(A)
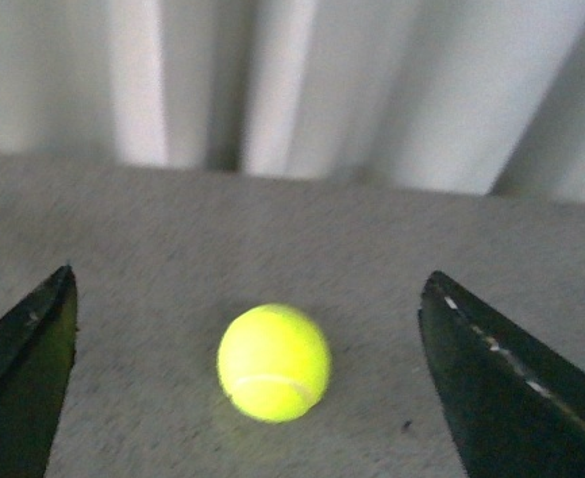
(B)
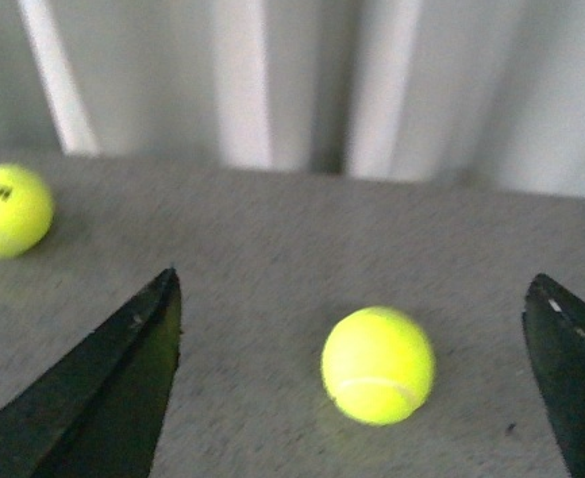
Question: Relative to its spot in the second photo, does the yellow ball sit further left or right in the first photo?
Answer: left

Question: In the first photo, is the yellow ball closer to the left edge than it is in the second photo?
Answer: yes

